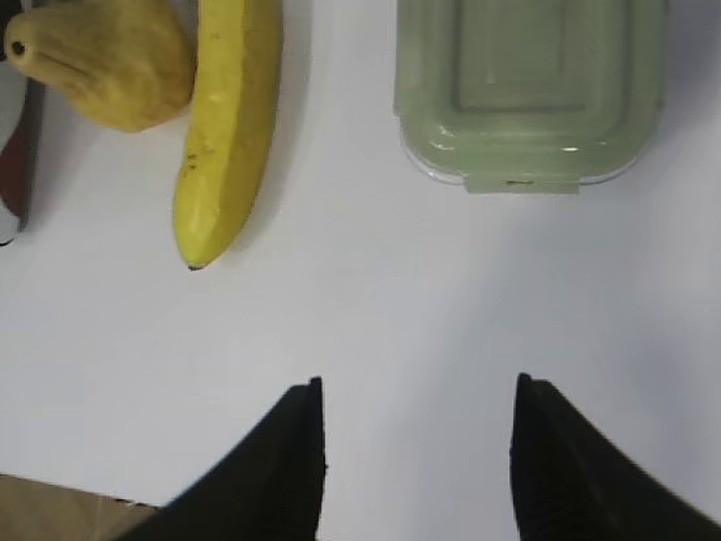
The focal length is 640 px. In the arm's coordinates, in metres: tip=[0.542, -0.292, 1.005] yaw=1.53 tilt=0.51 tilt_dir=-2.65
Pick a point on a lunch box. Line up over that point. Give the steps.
Lunch box: at (530, 85)
Spot straight below the gripper: (515, 344)
Gap right in the image ≈ 0.012 m
Gap up in the image ≈ 0.104 m
Image right, in the arm's axes = (cos(yaw), sin(yaw)) = (cos(1.53), sin(1.53)) = (0.041, 0.999)
Image up, in the arm's axes = (-sin(yaw), cos(yaw)) = (-0.999, 0.041)
Move = gap right × image right + gap up × image up = 0.012 × (0.041, 0.999) + 0.104 × (-0.999, 0.041) = (-0.103, 0.016) m
New position = tip + move = (0.542, -0.292) + (-0.103, 0.016) = (0.439, -0.276) m
Length of the move = √((-0.103)² + 0.016²) = 0.104 m
Lined up already (within 0.02 m)? 0.104 ≥ 0.02, so no
